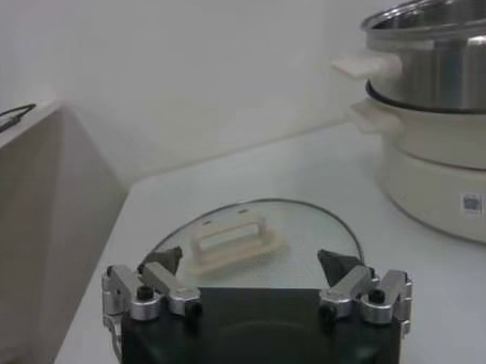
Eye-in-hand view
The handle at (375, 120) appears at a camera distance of 37.3 centimetres.
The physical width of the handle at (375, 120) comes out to 3.3 centimetres.
